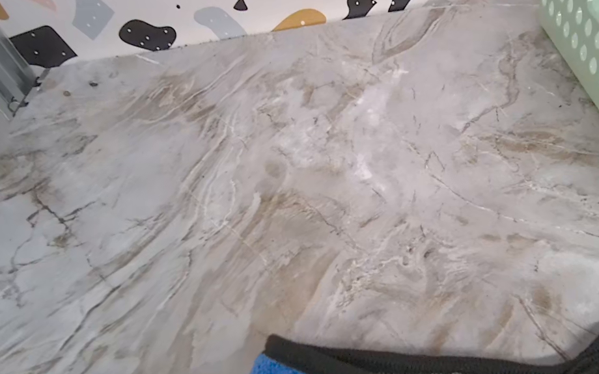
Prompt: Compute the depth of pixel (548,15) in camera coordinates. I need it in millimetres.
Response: Looks like 294 millimetres.

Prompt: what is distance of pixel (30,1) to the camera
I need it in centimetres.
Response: Depth: 44.4 centimetres.

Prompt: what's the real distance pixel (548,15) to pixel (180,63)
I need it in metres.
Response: They're about 0.288 metres apart.

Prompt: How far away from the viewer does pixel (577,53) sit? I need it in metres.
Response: It's roughly 0.256 metres from the lens.

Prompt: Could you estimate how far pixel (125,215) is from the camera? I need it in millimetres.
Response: Roughly 282 millimetres from the viewpoint.

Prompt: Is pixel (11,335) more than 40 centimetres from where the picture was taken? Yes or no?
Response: No

